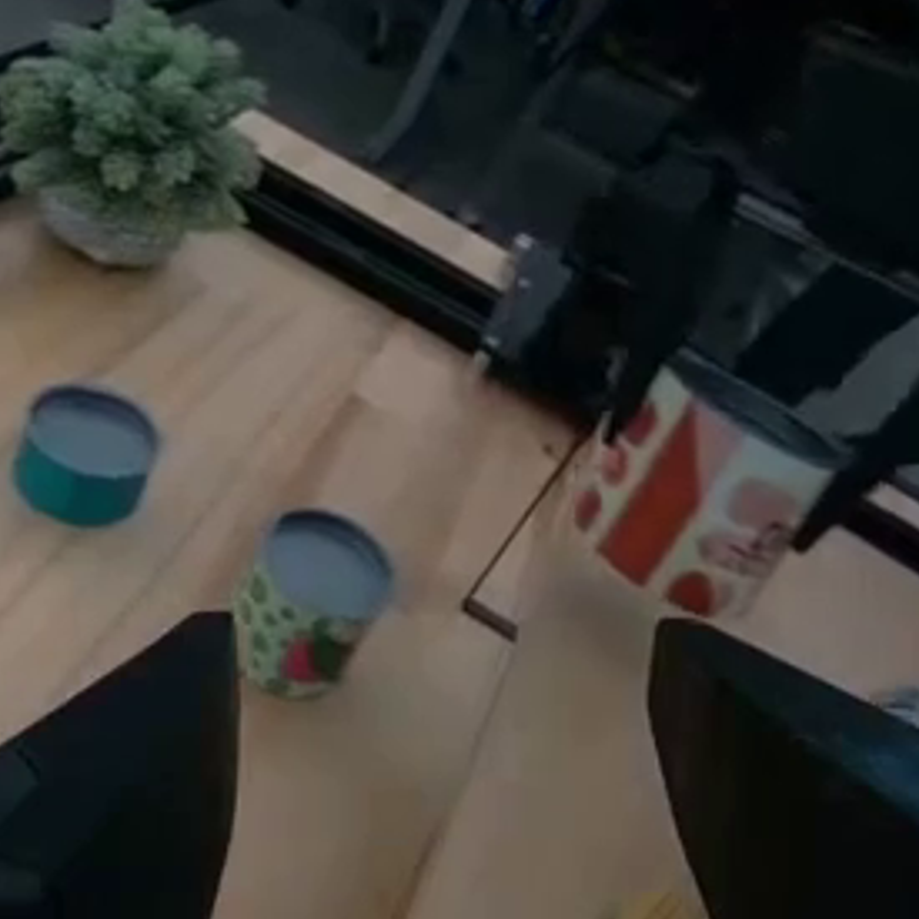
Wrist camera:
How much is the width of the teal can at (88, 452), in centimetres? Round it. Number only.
6
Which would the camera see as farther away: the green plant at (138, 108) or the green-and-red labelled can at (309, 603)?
green plant
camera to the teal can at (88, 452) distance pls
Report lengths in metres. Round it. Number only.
0.50
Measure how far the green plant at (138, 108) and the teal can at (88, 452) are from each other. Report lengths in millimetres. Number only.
205
